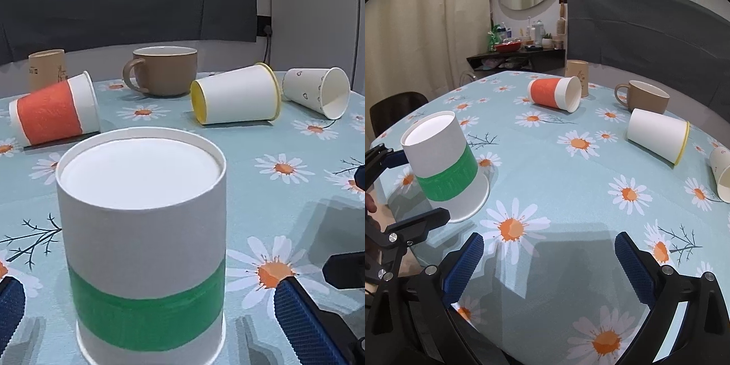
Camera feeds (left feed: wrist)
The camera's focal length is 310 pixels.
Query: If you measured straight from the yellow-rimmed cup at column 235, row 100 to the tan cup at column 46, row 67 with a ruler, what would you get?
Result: 24.5 centimetres
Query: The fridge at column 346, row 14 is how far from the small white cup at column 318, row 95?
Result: 64.2 centimetres
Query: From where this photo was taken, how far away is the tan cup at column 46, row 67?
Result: 36.4 centimetres
